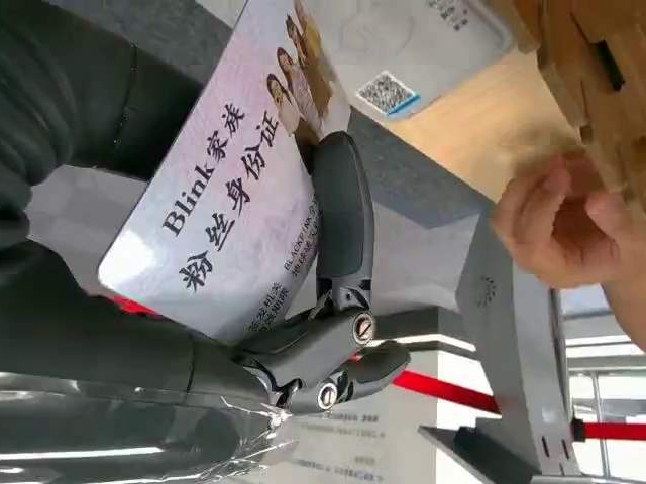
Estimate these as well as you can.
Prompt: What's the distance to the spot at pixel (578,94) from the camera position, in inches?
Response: Close to 4.5 inches.

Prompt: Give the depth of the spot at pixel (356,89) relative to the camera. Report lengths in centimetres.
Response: Roughly 21.1 centimetres.

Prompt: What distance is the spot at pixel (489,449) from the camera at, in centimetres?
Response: That's 119.7 centimetres.

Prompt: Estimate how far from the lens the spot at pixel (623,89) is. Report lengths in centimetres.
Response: About 14.6 centimetres from the camera.

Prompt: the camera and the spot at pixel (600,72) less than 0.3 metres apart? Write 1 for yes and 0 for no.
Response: 1

